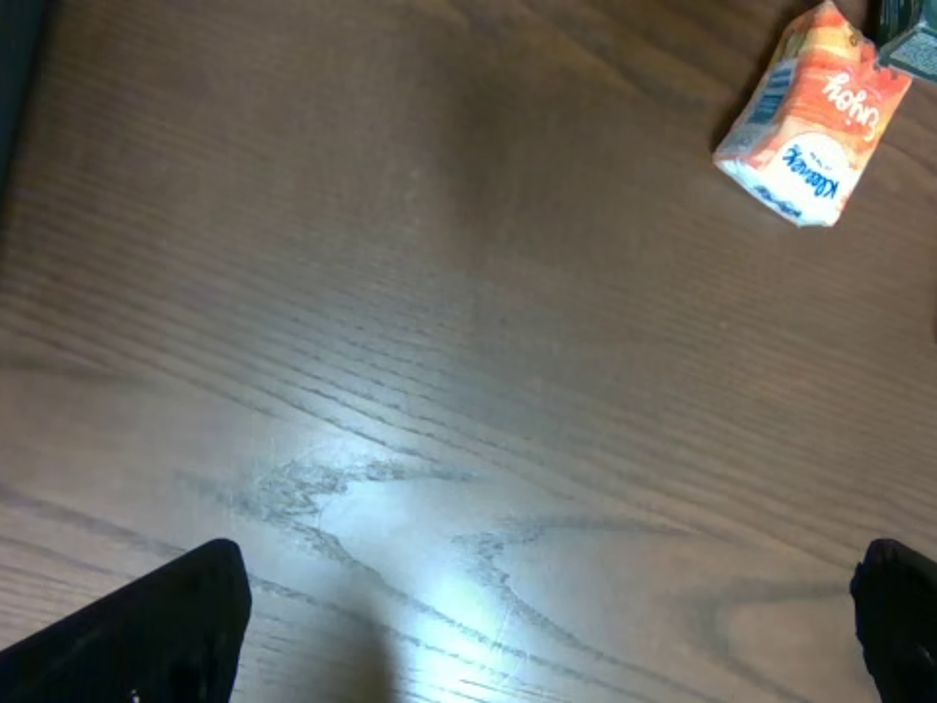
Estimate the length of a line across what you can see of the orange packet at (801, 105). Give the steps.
Actual size ≈ 5.1 cm
Edges: (762, 82), (873, 147)
Size in the image = √((873 - 762)² + (147 - 82)²) = 129 px
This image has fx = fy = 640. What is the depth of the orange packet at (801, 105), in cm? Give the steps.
Distance from the camera = focal length · actual size / size in the image = 640 · 5.1 / 129 = 25.3 cm
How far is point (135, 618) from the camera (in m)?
0.07
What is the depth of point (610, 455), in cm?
29.3
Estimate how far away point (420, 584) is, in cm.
29.2
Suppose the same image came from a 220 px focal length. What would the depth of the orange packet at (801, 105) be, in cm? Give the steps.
Distance from the camera = focal length · actual size / size in the image = 220 · 5.1 / 129 = 8.7 cm
